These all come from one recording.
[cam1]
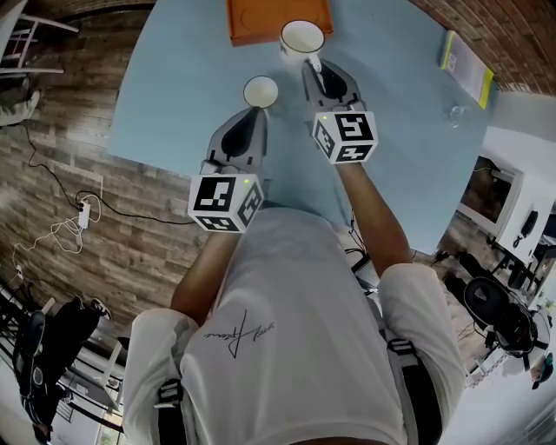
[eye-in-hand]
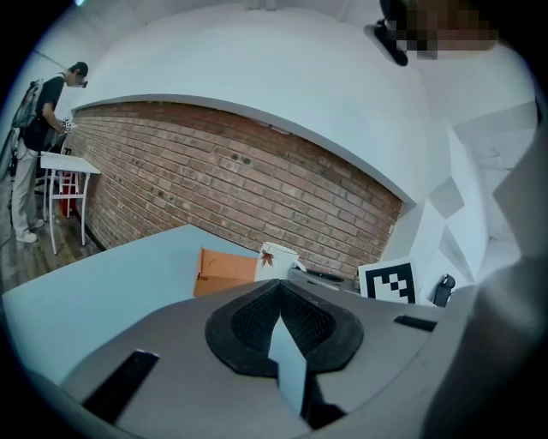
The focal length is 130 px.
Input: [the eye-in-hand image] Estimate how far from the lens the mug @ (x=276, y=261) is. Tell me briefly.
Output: Estimated at 0.218 m.
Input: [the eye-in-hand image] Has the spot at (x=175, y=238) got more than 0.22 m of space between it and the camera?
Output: Yes.
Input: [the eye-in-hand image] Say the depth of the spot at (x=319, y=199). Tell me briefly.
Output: 0.669 m from the camera.
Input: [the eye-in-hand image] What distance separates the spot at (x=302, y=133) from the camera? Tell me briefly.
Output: Estimated at 0.548 m.
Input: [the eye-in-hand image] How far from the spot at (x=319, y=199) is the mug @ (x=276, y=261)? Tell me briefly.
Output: Estimated: 0.541 m.
